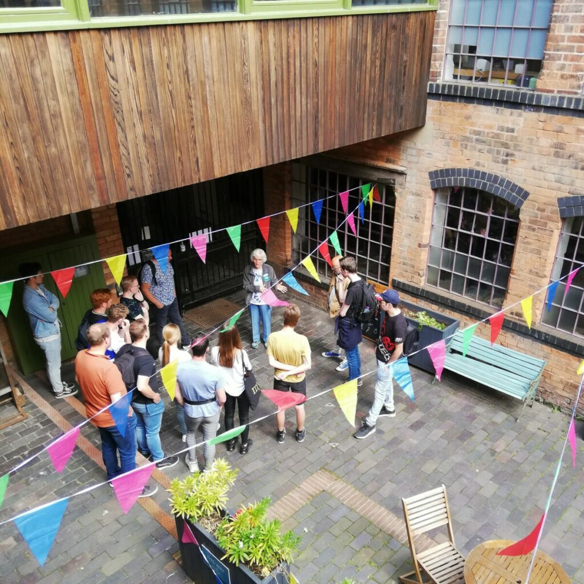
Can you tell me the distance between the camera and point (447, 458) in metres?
6.73

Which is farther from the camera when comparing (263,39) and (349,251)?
(349,251)

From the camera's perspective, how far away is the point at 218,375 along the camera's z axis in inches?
225

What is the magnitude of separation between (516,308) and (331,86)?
4043 millimetres

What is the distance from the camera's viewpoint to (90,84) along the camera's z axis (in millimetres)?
4719

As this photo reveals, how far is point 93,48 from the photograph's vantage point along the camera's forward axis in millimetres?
4648

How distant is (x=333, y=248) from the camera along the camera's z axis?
404 inches

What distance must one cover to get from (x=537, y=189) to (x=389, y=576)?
16.6ft

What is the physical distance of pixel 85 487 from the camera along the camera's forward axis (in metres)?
6.25

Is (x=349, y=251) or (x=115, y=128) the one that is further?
(x=349, y=251)

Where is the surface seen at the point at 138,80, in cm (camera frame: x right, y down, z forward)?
(-140, -194, 500)

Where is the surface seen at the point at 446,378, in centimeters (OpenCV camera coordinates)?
(235, 132, 827)

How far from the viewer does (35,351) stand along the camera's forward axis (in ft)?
27.4

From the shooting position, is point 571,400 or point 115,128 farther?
point 571,400

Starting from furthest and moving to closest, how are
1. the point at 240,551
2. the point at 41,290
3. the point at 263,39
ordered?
the point at 41,290 > the point at 263,39 > the point at 240,551

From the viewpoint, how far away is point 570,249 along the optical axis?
23.6 ft

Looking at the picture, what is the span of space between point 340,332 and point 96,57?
14.9 feet

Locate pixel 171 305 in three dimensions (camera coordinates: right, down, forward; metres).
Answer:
(-1.89, 0.22, 8.57)

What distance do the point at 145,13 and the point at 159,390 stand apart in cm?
503

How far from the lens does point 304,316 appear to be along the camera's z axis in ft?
33.3

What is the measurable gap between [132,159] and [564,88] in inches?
205

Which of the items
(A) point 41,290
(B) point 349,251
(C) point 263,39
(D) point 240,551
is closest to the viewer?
(D) point 240,551

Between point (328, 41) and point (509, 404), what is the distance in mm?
5434
